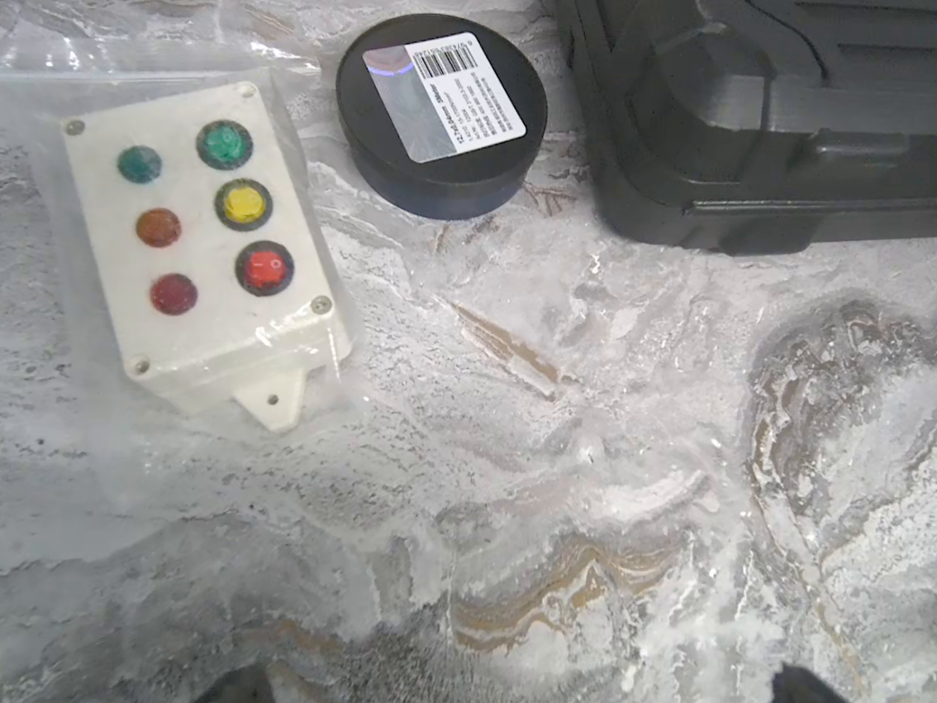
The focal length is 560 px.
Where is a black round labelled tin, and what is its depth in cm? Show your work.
Position in the image: (425, 86)
Edges: (340, 116), (546, 116)
Span in pixels = 546 − 340 = 206 px
True span ≈ 7.9 cm
Depth = focal length × true span ÷ span in pixels = 560 × 7.9 ÷ 206 = 21.5 cm
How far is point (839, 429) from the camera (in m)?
0.223
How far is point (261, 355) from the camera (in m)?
0.162
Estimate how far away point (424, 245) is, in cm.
21.9
